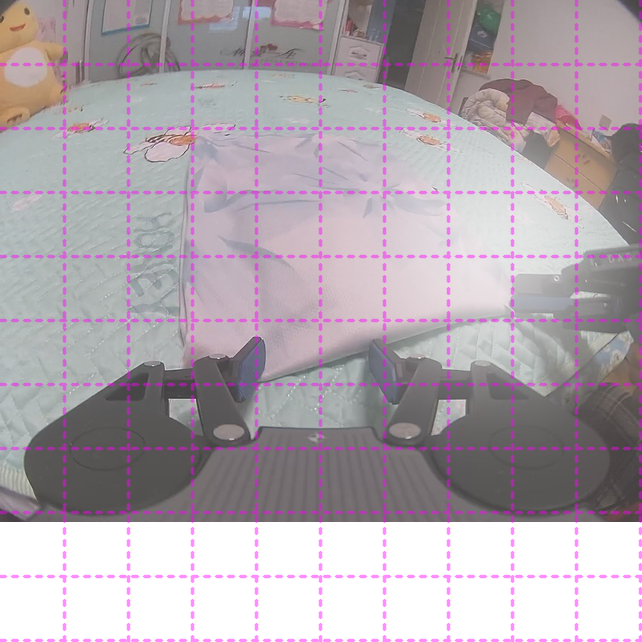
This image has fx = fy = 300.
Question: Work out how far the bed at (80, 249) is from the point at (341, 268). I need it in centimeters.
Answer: Approx. 21.0 cm.

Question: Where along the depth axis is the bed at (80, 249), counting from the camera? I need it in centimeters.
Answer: Approx. 18.9 cm.

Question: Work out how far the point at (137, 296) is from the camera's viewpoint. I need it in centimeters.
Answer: Approx. 16.9 cm.

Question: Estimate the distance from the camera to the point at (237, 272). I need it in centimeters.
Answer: Approx. 18.3 cm.

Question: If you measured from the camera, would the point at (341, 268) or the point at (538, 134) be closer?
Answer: The point at (341, 268).

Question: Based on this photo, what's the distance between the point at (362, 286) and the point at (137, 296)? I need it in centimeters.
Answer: Approx. 14.5 cm.

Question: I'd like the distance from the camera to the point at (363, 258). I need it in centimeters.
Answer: Approx. 19.9 cm.

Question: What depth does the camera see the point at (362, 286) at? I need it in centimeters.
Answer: Approx. 18.1 cm.

